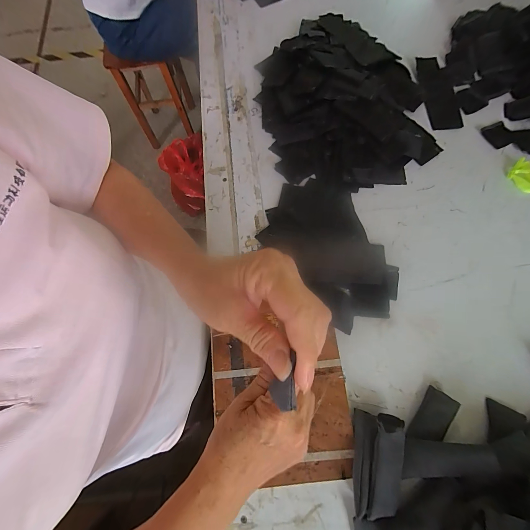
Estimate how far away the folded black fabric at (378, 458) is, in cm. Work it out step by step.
Edges: (379, 413), (379, 519)
Real size ~ 13.2 cm
Size in pixels = 519 - 413 = 106 px
Focal length ~ 250 px
Depth = focal length * real size / size in pixels = 250 * 13.2 / 106 = 31.1 cm
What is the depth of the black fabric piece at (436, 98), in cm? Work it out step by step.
Edges: (428, 58), (449, 129)
Real size ~ 14.6 cm
Size in pixels = sqrt((449 - 428)**2 + (129 - 58)**2) = 74 px
Depth = focal length * real size / size in pixels = 250 * 14.6 / 74 = 49.3 cm
